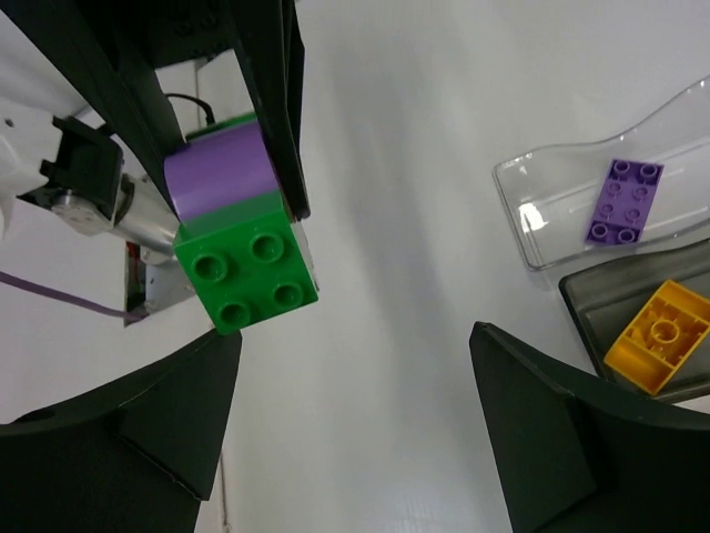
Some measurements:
The purple brick located at 622,210 is fixed in place. Closer to the camera or farther from it: which way does the green lego located at 237,252 have to go to reach it?
Options: farther | closer
farther
Left or right: which way does the green lego located at 237,252 travel to reach the purple brick located at 622,210 in this shot?
Options: right | left
right
